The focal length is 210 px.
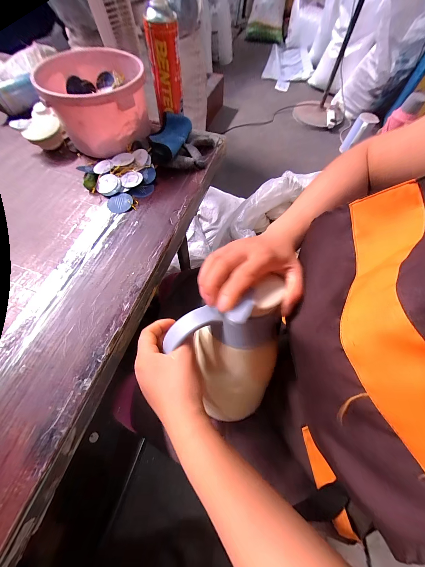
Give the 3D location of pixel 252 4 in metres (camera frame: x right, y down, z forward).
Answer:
(0.303, -2.117, 1.609)

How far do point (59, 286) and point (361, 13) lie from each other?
2057mm

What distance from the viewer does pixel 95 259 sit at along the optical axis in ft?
1.31

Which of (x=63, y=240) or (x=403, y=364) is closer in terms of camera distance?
(x=403, y=364)

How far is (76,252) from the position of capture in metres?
0.40

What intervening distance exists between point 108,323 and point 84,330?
0.119ft

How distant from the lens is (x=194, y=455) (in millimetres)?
188

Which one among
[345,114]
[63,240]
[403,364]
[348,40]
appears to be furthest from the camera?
[345,114]

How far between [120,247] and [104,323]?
153mm

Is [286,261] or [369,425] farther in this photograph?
[286,261]

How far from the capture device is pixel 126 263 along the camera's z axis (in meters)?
0.40

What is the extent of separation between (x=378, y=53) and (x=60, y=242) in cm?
203.1

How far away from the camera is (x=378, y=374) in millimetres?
134

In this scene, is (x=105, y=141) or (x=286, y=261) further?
(x=105, y=141)

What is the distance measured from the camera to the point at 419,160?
0.28 meters

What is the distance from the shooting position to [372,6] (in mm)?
1196

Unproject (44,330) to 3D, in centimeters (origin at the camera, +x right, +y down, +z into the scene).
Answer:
(-26.6, 7.5, 33.7)

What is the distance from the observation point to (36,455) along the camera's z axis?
10.48 inches

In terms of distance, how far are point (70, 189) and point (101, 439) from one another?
0.92 meters

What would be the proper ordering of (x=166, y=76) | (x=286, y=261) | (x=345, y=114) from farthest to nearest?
(x=345, y=114) > (x=166, y=76) > (x=286, y=261)

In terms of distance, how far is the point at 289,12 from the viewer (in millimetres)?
1615

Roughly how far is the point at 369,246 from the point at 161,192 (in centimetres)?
43.0

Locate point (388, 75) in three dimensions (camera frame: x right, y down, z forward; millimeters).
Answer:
(1094, -1288, 1318)
